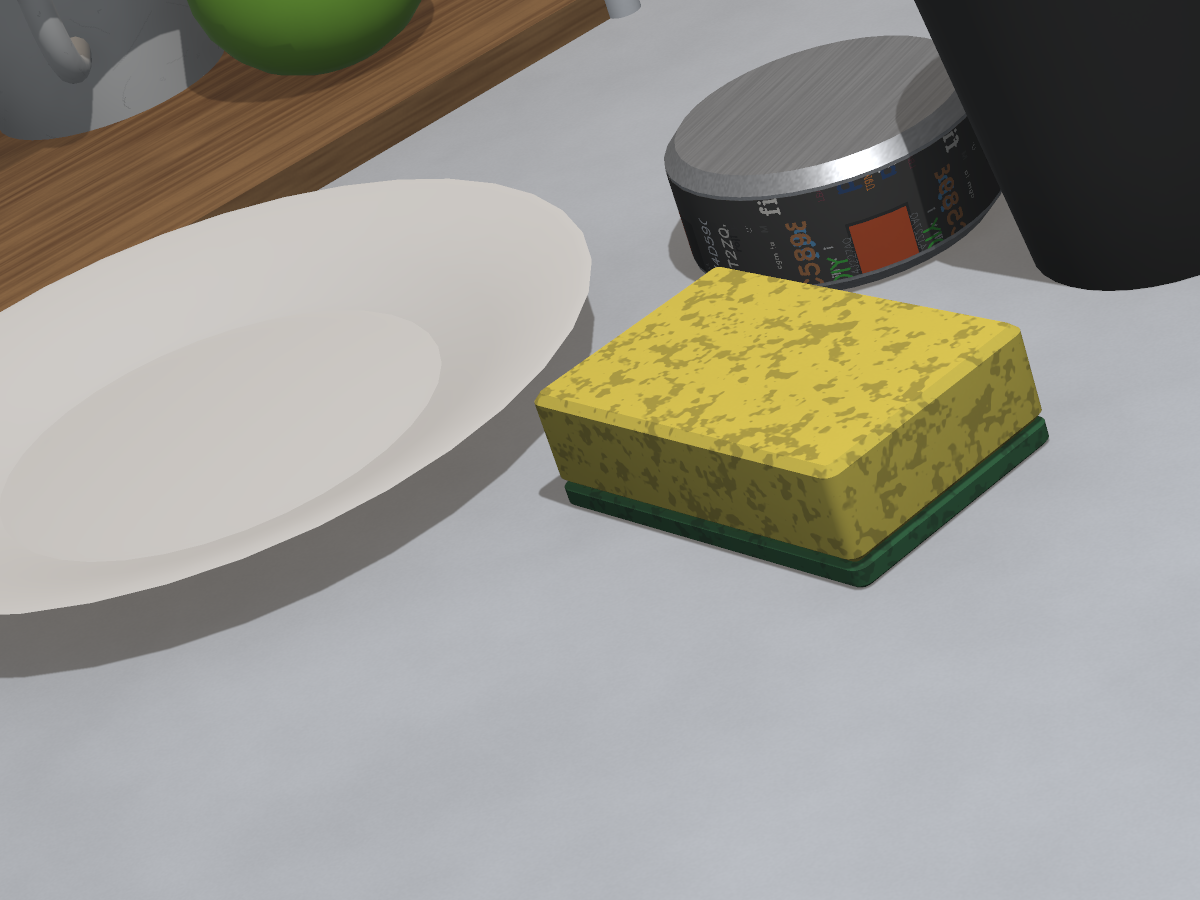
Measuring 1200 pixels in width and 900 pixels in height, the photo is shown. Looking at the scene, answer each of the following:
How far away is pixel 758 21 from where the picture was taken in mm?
977

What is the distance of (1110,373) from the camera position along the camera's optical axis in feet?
2.37

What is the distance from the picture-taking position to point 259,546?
28.77 inches

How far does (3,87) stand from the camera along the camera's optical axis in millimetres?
1044

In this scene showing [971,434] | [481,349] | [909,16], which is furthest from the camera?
[909,16]

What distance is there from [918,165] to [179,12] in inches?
13.61

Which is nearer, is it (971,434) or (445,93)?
(971,434)

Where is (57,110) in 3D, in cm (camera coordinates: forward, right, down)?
(103.9, -17.8, -11.1)

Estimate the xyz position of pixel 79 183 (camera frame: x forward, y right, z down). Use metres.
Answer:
(1.001, -0.164, -0.084)

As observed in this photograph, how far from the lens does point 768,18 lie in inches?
38.47

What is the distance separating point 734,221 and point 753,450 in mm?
132

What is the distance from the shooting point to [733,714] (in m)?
0.65

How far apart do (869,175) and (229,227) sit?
21.6 centimetres

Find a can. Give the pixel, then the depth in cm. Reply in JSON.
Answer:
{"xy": [831, 165], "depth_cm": 78.3}

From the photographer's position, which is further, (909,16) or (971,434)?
(909,16)

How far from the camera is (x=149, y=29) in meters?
1.03

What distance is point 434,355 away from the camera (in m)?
0.83

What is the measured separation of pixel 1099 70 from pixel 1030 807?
0.20 metres
